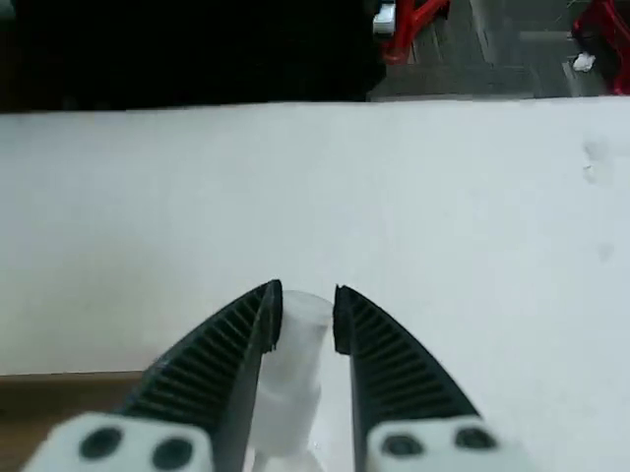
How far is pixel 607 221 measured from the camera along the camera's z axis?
1.193 ft

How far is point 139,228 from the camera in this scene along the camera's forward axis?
0.35 m

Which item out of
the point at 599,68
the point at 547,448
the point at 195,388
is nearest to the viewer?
the point at 195,388

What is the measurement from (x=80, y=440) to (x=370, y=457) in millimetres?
48

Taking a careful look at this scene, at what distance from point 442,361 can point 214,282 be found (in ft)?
0.58

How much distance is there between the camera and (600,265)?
35.0 cm

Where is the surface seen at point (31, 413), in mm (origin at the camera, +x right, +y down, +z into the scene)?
(-193, 117, 293)

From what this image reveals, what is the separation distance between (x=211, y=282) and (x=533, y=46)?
1492 mm

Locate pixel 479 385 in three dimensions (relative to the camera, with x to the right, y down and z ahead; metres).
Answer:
(0.110, 0.106, 0.315)

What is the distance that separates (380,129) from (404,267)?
12.8cm

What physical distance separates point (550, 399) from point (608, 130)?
0.24m

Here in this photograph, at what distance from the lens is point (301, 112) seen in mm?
394

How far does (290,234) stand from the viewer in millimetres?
352

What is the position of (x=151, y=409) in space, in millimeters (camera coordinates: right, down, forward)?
(-33, 33, 84)

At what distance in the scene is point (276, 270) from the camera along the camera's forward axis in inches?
13.42

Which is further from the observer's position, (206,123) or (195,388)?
(206,123)

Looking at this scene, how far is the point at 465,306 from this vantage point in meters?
0.34

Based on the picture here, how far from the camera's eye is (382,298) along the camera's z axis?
1.099 feet

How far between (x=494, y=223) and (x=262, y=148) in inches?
7.97

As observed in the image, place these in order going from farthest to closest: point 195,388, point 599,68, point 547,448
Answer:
point 599,68 > point 547,448 > point 195,388

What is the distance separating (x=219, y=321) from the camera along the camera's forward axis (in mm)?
115

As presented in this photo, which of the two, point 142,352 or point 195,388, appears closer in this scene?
point 195,388

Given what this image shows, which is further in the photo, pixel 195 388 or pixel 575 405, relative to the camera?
pixel 575 405
